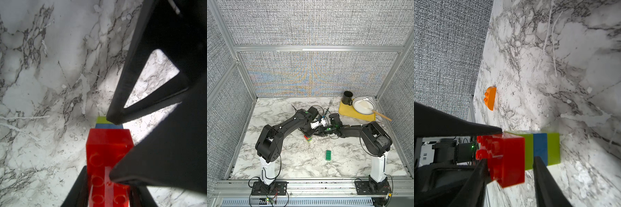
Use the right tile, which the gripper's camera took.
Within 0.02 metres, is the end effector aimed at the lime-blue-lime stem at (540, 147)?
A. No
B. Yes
A
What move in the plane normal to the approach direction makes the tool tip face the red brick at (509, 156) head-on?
0.000 metres to the left, 0.011 metres up
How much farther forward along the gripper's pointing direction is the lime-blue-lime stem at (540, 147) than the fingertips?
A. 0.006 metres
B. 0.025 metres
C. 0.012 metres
B
